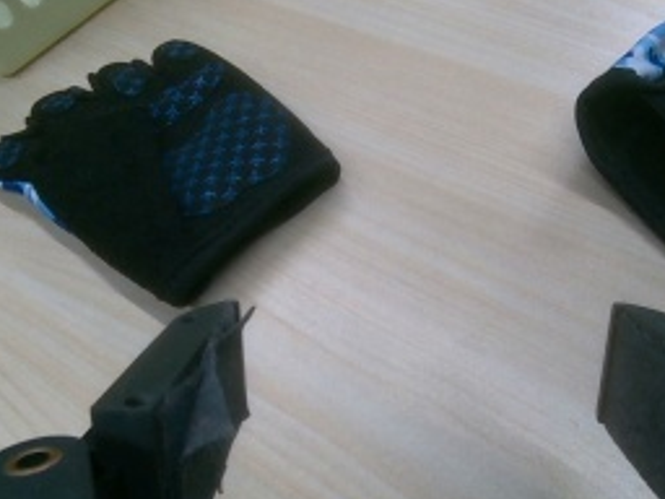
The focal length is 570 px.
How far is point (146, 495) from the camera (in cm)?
6.7
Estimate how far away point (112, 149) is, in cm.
18.8
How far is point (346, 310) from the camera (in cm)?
15.8
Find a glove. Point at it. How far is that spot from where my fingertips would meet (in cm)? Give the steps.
Where the fingertips would meet: at (415, 332), depth ~ 11.2 cm
Glove: at (167, 162), depth ~ 18.5 cm
Forward = object depth - fingertip depth = 18.5 - 11.2 = 7.3 cm
Right of the fingertips ~ -7.5 cm
Down from the fingertips ~ -5.1 cm
Total distance = sqrt(forward**2 + right**2 + down**2) = sqrt(7.3**2 + (-7.5)**2 + (-5.1)**2) = 11.6 cm
